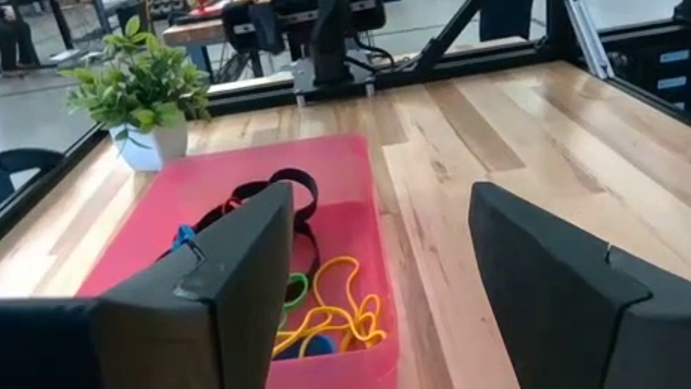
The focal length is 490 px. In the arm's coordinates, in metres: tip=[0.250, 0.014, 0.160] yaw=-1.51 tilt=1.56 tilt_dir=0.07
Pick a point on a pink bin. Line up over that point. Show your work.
Pink bin: pixel (196, 181)
Where the gripper would land: below the picture
Offset right in the picture ≈ -0.179 m
Offset up in the picture ≈ 0.316 m
Picture right, in the arm's axes = (cos(yaw), sin(yaw)) = (cos(-1.51), sin(-1.51)) = (0.061, -0.998)
Picture up, in the arm's axes = (-sin(yaw), cos(yaw)) = (0.998, 0.061)
Move = offset right · picture right + offset up · picture up = -0.179 · (0.061, -0.998) + 0.316 · (0.998, 0.061) = (0.304, 0.198) m
New position = tip + move = (0.250, 0.014) + (0.304, 0.198) = (0.554, 0.212) m
Length of the move = √(0.304² + 0.198²) = 0.363 m
Lined up before moving (within 0.02 m)? 0.363 ≥ 0.02, so no
